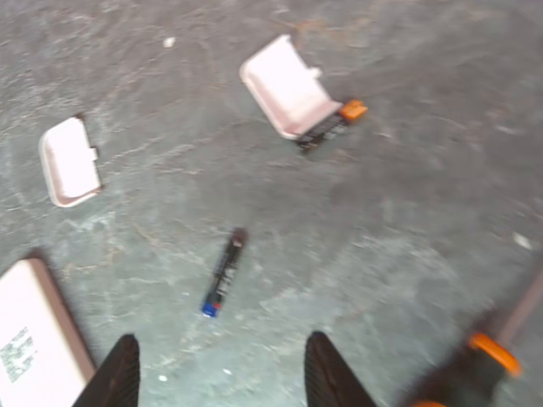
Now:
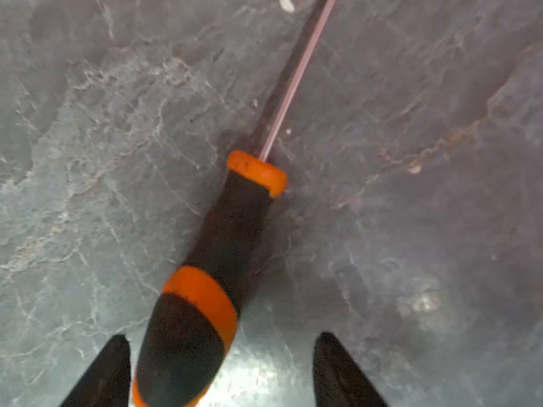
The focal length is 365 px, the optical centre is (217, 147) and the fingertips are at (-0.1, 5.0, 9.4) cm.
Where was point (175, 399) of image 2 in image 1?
out of view
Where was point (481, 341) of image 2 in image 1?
out of view
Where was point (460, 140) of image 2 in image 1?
out of view
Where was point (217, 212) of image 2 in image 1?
[459, 370]
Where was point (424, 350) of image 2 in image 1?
out of view
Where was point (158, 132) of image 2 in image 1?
[413, 296]
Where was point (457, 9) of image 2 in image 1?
out of view
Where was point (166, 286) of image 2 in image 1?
out of view
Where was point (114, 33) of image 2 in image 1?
[390, 218]
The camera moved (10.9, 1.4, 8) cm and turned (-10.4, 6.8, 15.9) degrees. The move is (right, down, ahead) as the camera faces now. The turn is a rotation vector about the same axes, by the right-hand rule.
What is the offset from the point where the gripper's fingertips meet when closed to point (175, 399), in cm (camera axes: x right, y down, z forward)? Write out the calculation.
In image 1: out of view, so can't triangulate
Depth: about 10.1 cm
Right of the camera: about -1.2 cm
Down from the camera: about 6.5 cm
From the fingertips = (right, down, depth) - fingertips = (-1.2, 6.5, 10.1) - (-0.1, 5.0, 9.4) = (-1.1, 1.5, 0.7) cm
Between the fingers? maybe
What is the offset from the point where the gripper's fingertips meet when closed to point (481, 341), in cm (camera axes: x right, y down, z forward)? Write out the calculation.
In image 1: out of view, so can't triangulate
Depth: about 11.3 cm
Right of the camera: about 8.2 cm
Down from the camera: about 5.7 cm
From the fingertips = (right, down, depth) - fingertips = (8.2, 5.7, 11.3) - (-0.1, 5.0, 9.4) = (8.3, 0.7, 1.9) cm
Between the fingers? no
